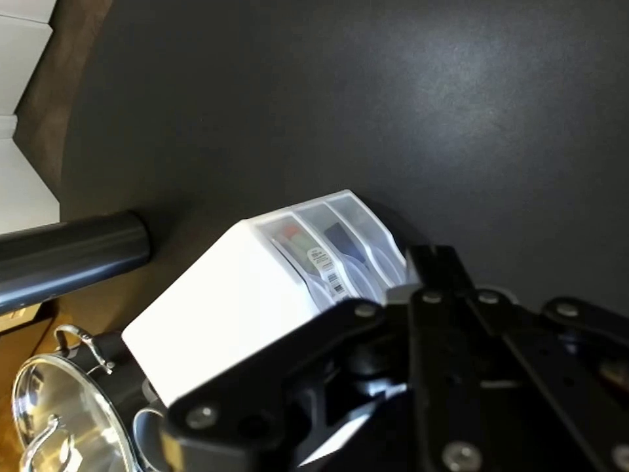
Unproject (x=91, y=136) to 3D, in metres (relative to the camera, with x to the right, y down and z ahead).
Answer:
(-0.306, -0.137, 0.686)

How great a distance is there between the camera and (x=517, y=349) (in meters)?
0.097

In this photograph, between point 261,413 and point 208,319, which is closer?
point 261,413

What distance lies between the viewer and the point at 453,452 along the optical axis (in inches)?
2.69

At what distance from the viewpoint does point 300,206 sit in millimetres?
422

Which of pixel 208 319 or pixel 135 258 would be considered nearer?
pixel 208 319

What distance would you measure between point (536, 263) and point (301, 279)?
21.8 cm

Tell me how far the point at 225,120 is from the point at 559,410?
0.530 metres

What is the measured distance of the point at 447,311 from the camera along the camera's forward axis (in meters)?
0.122

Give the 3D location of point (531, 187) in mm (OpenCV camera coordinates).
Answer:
(189, -42, 407)

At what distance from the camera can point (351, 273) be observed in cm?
39.5

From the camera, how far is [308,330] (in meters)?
0.114

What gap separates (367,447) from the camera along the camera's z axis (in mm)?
81

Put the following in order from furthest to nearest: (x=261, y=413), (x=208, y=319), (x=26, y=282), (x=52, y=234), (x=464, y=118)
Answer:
1. (x=52, y=234)
2. (x=26, y=282)
3. (x=464, y=118)
4. (x=208, y=319)
5. (x=261, y=413)

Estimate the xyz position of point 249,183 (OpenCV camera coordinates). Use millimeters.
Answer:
(-75, -60, 565)

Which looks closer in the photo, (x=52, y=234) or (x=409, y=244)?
(x=409, y=244)

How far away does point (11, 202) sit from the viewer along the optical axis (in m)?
1.938

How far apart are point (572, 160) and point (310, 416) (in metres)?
0.365

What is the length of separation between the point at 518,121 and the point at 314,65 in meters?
0.209

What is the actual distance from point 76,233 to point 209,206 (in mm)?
163

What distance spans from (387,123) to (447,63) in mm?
77

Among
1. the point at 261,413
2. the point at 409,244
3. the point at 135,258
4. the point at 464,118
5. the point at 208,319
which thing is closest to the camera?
the point at 261,413

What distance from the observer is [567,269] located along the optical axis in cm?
40.6
